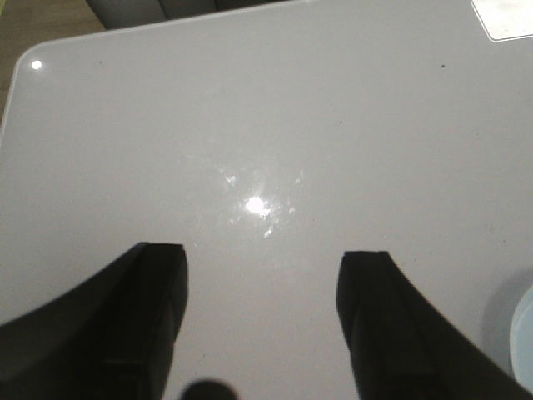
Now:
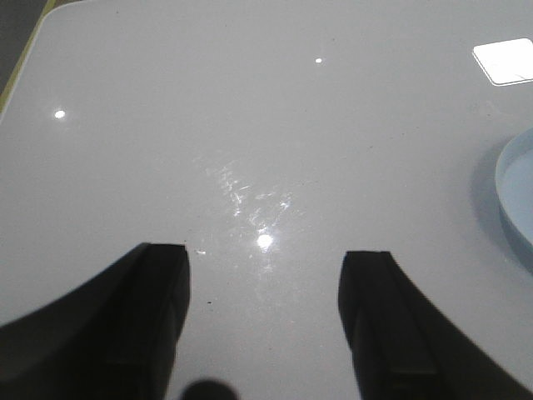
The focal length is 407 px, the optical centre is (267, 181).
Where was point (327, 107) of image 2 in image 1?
[332, 216]
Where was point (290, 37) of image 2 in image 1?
[290, 112]
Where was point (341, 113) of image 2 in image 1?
[347, 226]
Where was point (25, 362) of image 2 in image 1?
on the gripper
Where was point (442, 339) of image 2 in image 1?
on the gripper
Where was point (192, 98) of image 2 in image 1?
[188, 195]
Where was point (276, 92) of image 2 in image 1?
[277, 192]
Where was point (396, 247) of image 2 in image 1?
out of view
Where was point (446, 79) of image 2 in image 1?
[458, 187]
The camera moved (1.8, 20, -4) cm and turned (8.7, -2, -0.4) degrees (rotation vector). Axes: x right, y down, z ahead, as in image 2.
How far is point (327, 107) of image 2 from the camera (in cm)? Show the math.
In image 1: (332, 216)
Lens distortion: small
Corrected for the turn = (332, 216) rotated by (-8.7, 2, 0.4) degrees = (348, 281)
Disparity in y = 281 − 107 = 174 px
Pixels from centre = 281 − 181 = 100 px
Depth = (focal length × move down − pixels from centre × move ahead) / disparity = (407 × 20 − 100 × (-4)) / 174 = (8140 − (-400)) / 174 = 8540 / 174 = 49.1 cm
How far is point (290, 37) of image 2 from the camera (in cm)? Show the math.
In image 1: (290, 112)
Lens distortion: small
Corrected for the turn = (290, 112) rotated by (-8.7, 2, 0.4) degrees = (304, 175)
Disparity in y = 175 − 37 = 138 px
Pixels from centre = 175 − 181 = -6 px
Depth = (focal length × move down − pixels from centre × move ahead) / disparity = (407 × 20 − (-6) × (-4)) / 138 = (8140 − 24) / 138 = 8116 / 138 = 58.8 cm
